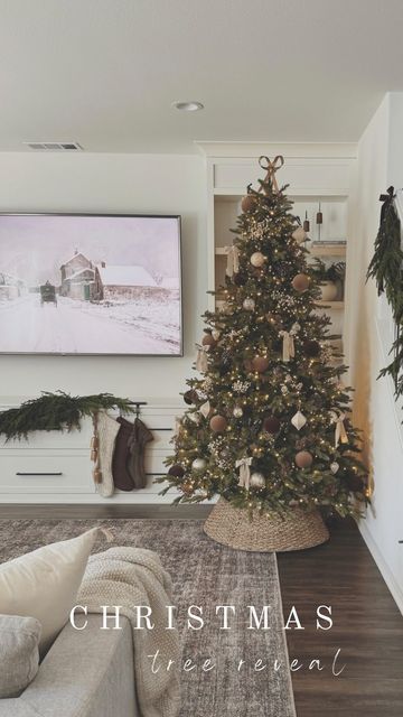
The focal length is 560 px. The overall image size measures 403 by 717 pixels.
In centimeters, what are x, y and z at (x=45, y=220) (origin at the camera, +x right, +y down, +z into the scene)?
(-116, -103, 415)

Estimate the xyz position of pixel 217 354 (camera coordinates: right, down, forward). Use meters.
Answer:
(0.10, -0.02, 3.31)

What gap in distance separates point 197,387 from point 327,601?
1351 millimetres

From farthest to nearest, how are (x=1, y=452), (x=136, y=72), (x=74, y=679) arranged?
(x=1, y=452) > (x=136, y=72) > (x=74, y=679)

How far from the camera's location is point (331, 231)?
4.25m

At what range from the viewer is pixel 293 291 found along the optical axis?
3.23 metres

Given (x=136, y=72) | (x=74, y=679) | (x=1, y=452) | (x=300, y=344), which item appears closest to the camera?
(x=74, y=679)

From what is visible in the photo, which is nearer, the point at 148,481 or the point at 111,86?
the point at 111,86

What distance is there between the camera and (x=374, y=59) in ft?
8.44

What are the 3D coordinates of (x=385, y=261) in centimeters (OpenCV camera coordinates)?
(92, -48, 278)

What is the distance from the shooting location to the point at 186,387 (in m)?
4.37

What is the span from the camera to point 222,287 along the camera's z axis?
337 centimetres

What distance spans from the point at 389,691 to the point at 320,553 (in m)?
1.21

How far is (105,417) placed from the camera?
4078mm

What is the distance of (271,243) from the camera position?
10.6ft

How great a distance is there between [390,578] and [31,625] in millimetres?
2256

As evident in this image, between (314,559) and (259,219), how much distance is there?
1.97 m

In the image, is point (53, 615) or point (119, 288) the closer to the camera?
point (53, 615)

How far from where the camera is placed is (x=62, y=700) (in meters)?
1.02

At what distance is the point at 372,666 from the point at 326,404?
1420 mm

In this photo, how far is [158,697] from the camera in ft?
5.10

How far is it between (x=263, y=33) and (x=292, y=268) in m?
1.27

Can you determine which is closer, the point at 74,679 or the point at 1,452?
the point at 74,679
